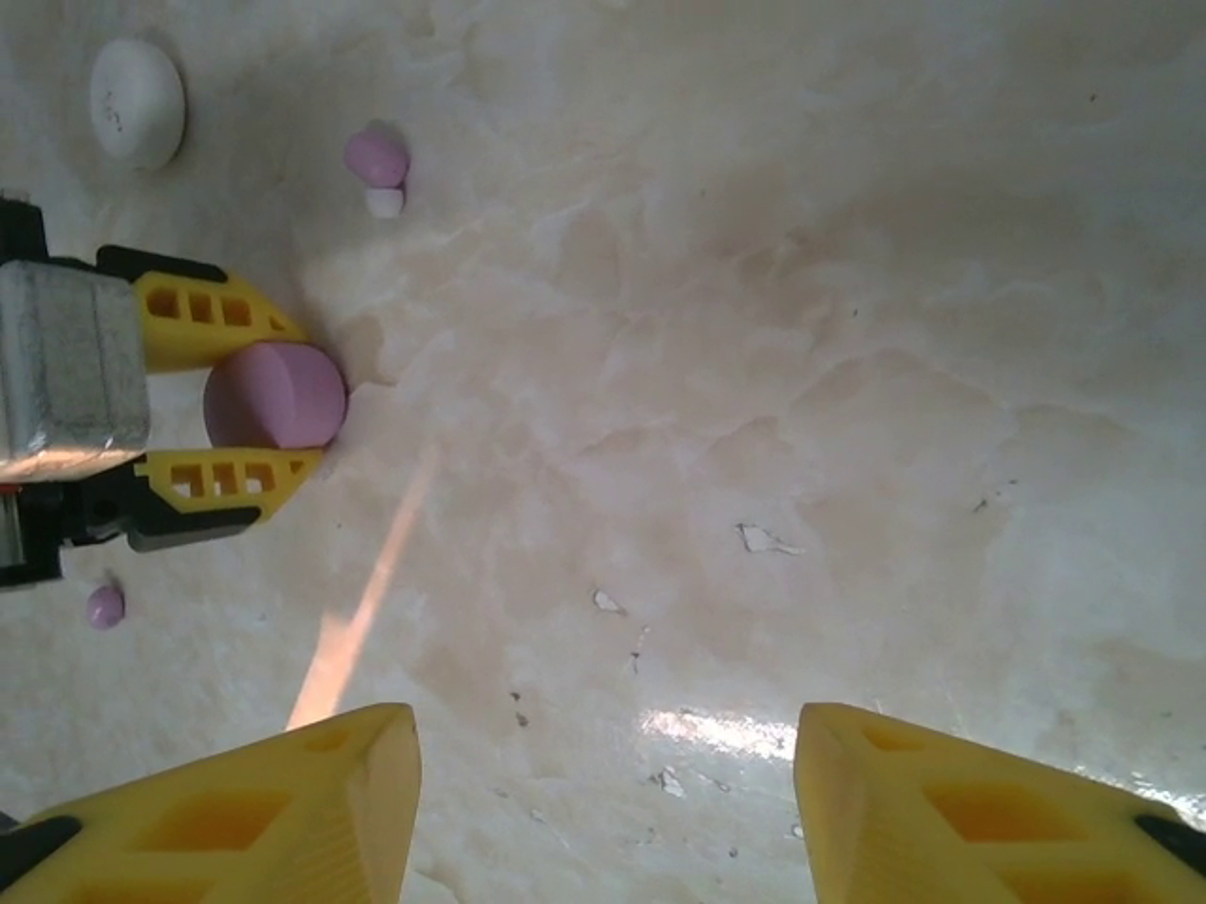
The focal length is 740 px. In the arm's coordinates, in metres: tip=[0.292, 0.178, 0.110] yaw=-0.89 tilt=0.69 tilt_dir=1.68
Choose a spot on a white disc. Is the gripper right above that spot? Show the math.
White disc: at (136, 89)
Where the gripper would land: (845, 572)
Gap right in the image ≈ -0.272 m
Gap up in the image ≈ 0.162 m
Image right, in the arm's axes = (cos(yaw), sin(yaw)) = (cos(-0.89), sin(-0.89)) = (0.629, -0.777)
Image up, in the arm's axes = (-sin(yaw), cos(yaw)) = (0.777, 0.629)
Move = gap right · image right + gap up · image up = -0.272 · (0.629, -0.777) + 0.162 · (0.777, 0.629) = (-0.045, 0.313) m
New position = tip + move = (0.292, 0.178) + (-0.045, 0.313) = (0.247, 0.491) m
Distance to move = √((-0.045)² + 0.313²) = 0.316 m
Lined up (within 0.02 m)? 0.316 ≥ 0.02, so no
